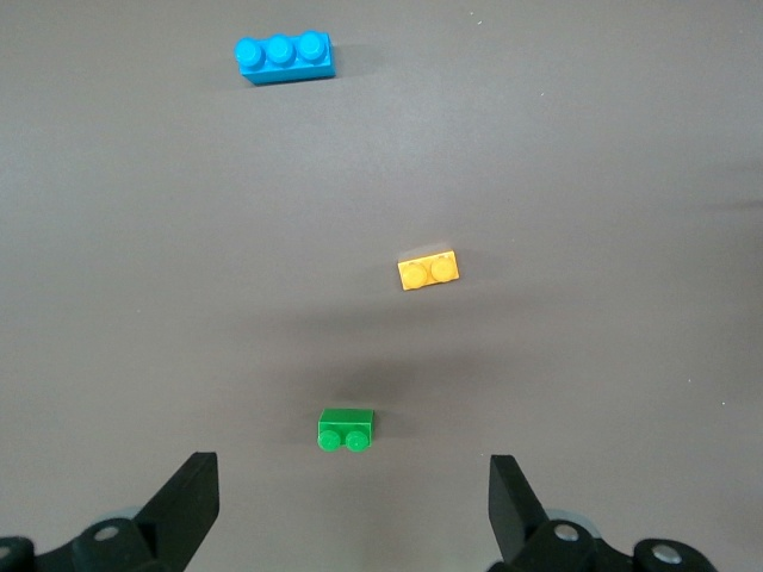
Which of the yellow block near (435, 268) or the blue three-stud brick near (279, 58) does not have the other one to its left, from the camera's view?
the blue three-stud brick

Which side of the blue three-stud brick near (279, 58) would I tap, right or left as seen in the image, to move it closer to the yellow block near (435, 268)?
left

